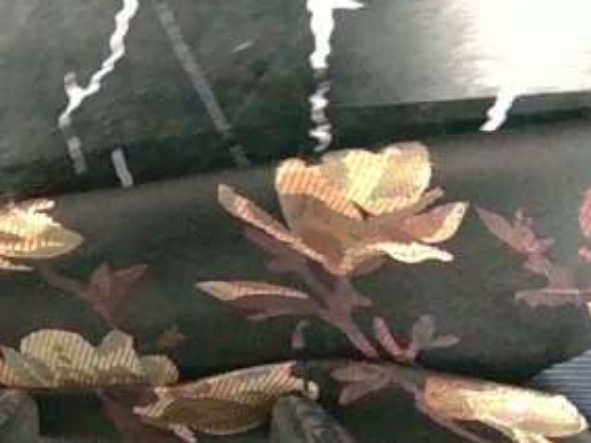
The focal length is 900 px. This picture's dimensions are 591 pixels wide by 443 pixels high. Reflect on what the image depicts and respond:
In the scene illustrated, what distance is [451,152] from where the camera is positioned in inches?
4.92

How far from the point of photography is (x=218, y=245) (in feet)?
0.423

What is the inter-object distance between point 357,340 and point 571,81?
0.154ft

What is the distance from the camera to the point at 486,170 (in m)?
0.125

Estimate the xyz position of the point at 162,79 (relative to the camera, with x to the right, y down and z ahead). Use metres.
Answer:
(-0.018, -0.019, 0.122)

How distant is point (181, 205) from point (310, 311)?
0.025 metres

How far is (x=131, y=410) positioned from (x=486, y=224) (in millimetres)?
63

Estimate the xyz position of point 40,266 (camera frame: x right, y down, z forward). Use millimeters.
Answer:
(-38, 7, 131)

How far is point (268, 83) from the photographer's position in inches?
4.82

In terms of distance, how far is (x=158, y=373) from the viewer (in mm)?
141

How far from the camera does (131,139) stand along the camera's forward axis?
0.415 feet

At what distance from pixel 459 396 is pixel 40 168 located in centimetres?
7.2

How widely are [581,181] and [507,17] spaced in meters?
0.025

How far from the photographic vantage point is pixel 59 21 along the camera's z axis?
0.118 metres

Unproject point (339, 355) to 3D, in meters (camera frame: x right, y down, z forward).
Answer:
(0.006, 0.021, 0.140)

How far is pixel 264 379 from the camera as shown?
0.459 feet

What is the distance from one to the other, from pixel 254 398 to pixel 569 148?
0.059 meters

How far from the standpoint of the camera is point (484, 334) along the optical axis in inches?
5.41
